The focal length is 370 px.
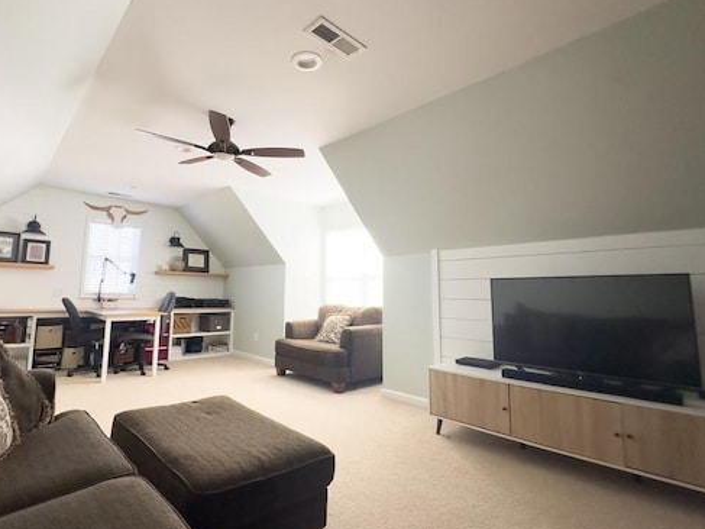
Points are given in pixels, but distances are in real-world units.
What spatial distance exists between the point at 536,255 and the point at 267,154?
7.63 ft

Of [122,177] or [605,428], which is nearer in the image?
[605,428]

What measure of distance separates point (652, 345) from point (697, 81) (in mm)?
1471

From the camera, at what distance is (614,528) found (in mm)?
1947

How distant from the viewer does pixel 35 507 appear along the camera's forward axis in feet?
3.11

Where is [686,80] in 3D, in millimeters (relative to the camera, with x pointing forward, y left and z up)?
(1976, -1648, 927)

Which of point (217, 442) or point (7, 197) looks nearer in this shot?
point (217, 442)

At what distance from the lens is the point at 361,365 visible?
426 centimetres

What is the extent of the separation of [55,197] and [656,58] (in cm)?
636

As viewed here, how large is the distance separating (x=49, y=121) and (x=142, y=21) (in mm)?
1459

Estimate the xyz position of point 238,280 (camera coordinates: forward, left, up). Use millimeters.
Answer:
(6272, 2039, -261)

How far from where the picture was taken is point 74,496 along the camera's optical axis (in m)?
1.01

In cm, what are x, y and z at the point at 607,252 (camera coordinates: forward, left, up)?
(283, -179, 10)

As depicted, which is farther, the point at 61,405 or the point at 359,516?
the point at 61,405

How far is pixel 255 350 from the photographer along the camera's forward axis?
579 centimetres

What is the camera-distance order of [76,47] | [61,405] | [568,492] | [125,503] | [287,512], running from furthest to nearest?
[61,405] → [568,492] → [76,47] → [287,512] → [125,503]

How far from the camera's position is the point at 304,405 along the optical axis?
11.8 ft

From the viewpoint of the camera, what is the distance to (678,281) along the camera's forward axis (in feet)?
7.84

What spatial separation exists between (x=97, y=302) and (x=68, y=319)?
586 mm

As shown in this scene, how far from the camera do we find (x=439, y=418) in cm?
304

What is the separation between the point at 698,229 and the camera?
2.54 metres

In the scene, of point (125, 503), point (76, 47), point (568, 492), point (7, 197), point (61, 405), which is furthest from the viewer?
point (7, 197)

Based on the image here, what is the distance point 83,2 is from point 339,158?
2215 millimetres
